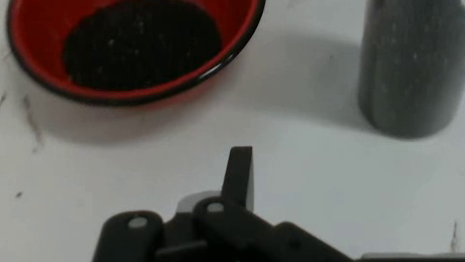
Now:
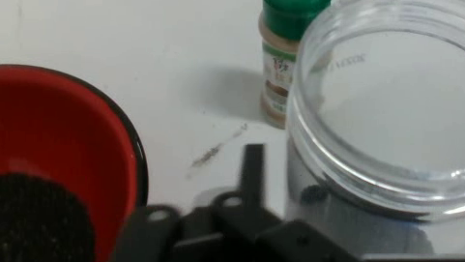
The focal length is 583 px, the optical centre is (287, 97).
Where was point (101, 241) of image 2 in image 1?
[227, 40]
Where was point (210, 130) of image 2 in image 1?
out of view
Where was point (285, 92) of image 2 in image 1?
out of view
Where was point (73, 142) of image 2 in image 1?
out of view
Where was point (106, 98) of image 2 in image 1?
out of view
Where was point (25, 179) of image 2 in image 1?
out of view
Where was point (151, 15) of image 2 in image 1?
out of view
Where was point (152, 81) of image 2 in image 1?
out of view
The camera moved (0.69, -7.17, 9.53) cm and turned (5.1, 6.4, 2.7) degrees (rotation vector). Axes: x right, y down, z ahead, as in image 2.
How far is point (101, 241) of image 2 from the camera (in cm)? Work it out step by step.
Match in image 1: (227, 40)
Lens distortion: small
Without the rotation = (227, 40) rotated by (-5.1, -6.4, -2.7) degrees = (159, 96)
Shift in y = 96 - 241 = -145 px
Pixels from centre = 96 - 97 = -1 px
Depth = (focal length * move down - pixels from centre * move ahead) / shift = (583 * (-7.17) - (-1) * 9.53) / (-145) = (-4180.11 - (-9.53)) / (-145) = -4170.58 / (-145) = 28.8 cm
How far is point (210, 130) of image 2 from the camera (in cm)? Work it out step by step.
Match in image 1: out of view, so can't triangulate
Depth by eye ≈ 34.7 cm
